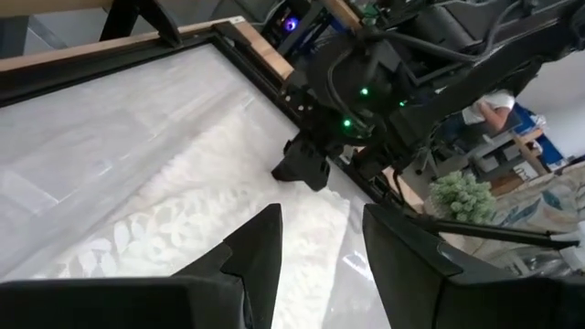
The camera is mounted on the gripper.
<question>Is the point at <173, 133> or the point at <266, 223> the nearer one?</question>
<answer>point at <266, 223></answer>
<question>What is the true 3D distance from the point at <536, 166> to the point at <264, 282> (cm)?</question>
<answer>385.2</answer>
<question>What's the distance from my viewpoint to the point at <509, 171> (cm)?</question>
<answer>324.5</answer>
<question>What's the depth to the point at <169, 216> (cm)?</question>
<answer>29.0</answer>
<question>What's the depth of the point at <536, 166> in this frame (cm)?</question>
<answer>301.3</answer>
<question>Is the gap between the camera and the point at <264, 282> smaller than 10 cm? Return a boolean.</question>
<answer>true</answer>
